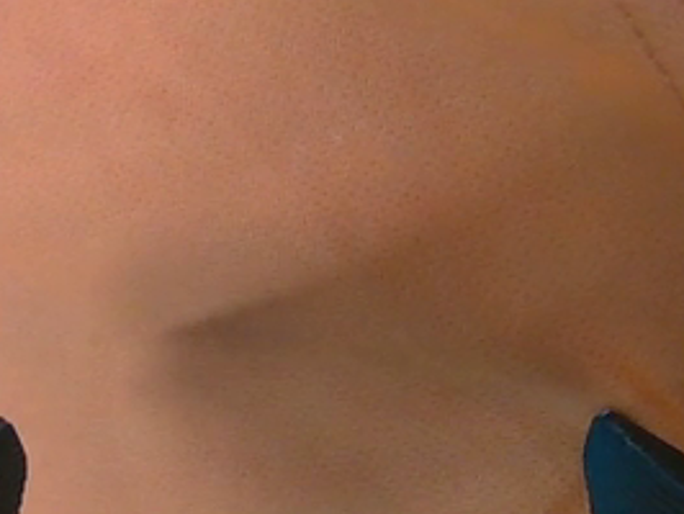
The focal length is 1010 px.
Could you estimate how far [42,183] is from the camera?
0.164m

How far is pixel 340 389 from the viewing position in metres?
0.161

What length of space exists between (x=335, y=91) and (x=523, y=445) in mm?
61

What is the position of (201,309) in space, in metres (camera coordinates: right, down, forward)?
(-0.023, 0.009, 0.163)

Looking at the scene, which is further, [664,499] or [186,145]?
[186,145]

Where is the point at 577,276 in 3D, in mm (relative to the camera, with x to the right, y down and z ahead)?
(33, 3, 144)

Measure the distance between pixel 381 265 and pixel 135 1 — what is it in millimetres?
53

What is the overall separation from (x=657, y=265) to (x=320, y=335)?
52mm

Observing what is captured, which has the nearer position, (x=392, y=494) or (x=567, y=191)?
(x=567, y=191)

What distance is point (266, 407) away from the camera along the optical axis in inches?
6.54

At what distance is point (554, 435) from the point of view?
0.153 m

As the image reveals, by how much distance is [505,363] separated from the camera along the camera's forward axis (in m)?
0.152

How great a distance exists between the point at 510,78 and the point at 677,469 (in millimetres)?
57

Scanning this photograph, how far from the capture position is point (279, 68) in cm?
14.6

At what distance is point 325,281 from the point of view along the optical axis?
6.07 inches

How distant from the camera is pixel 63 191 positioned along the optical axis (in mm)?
163

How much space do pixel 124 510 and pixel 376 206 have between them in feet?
0.254

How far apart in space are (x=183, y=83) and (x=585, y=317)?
0.068 metres

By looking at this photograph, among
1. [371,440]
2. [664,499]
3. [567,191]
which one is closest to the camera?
[664,499]

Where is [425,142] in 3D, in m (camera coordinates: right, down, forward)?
(0.012, -0.016, 0.144)

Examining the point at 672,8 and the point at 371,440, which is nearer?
the point at 672,8

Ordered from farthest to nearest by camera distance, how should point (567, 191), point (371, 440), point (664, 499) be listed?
1. point (371, 440)
2. point (567, 191)
3. point (664, 499)

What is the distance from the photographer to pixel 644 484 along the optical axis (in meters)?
0.123
